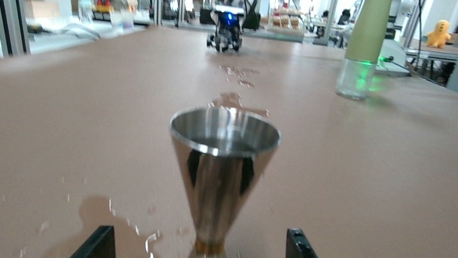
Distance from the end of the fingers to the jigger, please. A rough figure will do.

roughly 7 centimeters

